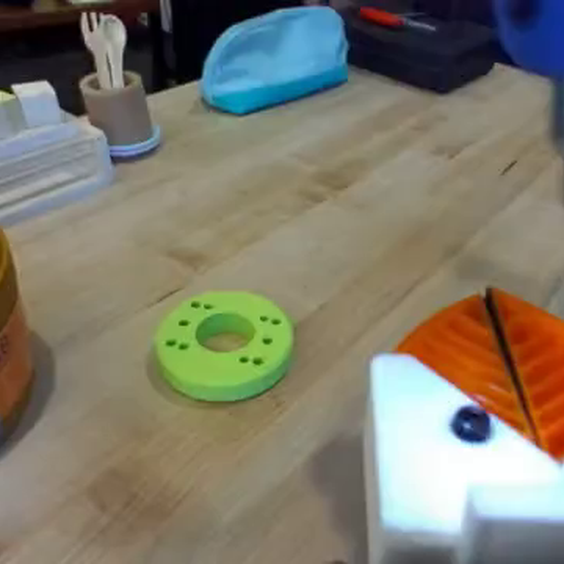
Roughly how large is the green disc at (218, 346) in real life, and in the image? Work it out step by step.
True size ≈ 8.6 cm
Edge pixels: (154, 346), (292, 346)
Size in the image = 292 − 154 = 138 px
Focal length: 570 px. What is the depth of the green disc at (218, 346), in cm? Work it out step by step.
Depth = focal length × true size / size in the image = 570 × 8.6 / 138 = 35.5 cm
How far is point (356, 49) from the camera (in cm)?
83.7
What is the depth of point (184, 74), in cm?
271.6
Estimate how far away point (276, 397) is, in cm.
35.9
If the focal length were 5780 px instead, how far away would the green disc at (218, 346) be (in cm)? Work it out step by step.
Depth = focal length × true size / size in the image = 5780 × 8.6 / 138 = 360.2 cm
